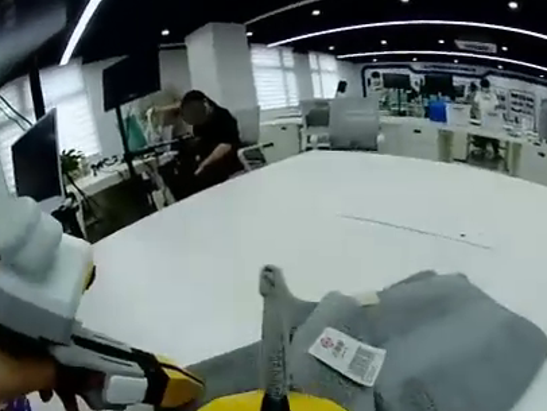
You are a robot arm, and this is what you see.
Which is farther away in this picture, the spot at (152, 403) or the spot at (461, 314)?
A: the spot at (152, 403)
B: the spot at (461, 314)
B
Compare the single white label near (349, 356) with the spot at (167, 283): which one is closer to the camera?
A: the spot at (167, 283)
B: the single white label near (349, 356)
B
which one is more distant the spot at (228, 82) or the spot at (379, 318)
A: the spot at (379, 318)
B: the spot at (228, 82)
B
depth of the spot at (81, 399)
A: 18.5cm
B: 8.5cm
A
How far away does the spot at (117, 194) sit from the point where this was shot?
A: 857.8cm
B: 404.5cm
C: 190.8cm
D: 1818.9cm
C
